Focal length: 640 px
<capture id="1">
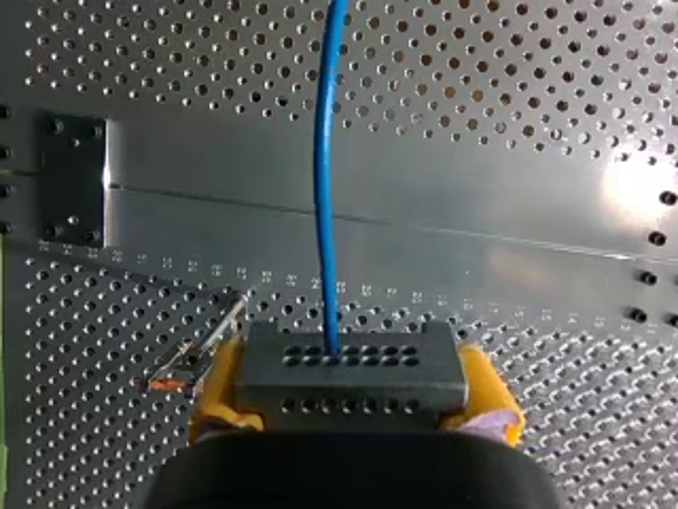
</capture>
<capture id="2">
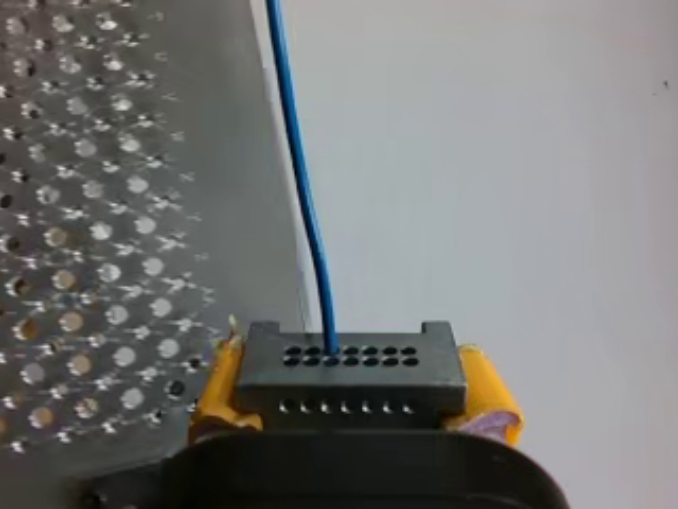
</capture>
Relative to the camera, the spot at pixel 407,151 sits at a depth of 14.1 inches.
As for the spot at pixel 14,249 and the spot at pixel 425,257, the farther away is the spot at pixel 425,257.
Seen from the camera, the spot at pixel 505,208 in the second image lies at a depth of 14.7 inches.
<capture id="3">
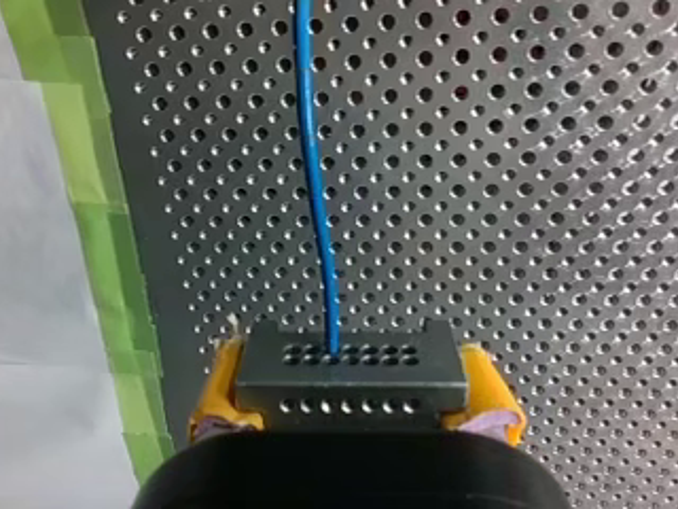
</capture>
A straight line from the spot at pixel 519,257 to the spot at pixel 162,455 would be 14.1 inches long.
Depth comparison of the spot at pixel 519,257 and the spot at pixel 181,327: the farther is the spot at pixel 181,327.
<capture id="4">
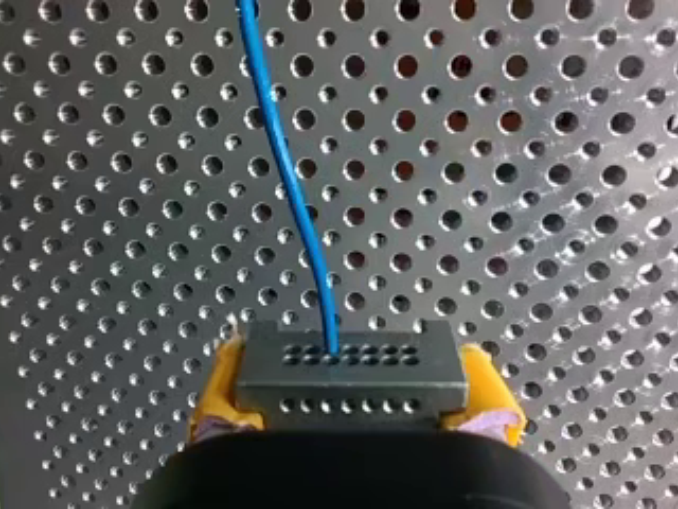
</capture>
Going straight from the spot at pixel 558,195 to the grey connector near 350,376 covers 6.8 inches.
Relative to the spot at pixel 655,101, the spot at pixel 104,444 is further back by 4.0 inches.
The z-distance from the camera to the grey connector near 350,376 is 4.4 inches.
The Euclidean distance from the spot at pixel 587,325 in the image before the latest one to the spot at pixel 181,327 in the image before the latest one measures 11.6 inches.
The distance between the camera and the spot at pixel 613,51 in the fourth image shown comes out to 9.1 inches.
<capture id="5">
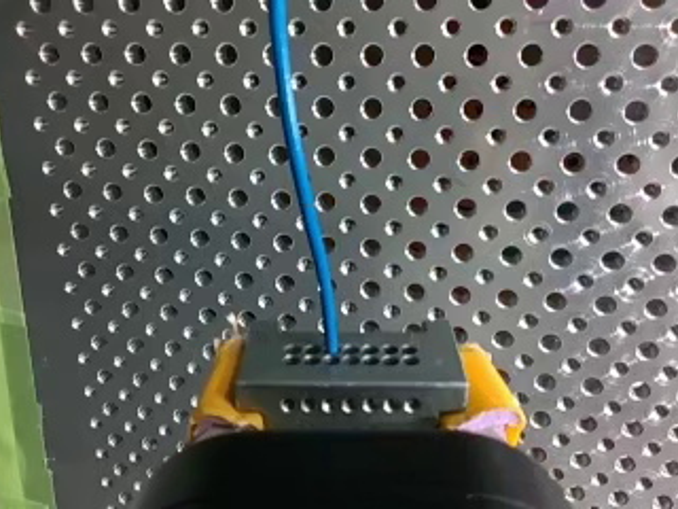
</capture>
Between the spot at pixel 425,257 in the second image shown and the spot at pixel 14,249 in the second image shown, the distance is 8.1 inches.
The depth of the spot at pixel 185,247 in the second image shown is 12.3 inches.
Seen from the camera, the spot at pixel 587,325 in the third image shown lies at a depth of 17.1 inches.
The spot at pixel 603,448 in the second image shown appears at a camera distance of 15.1 inches.
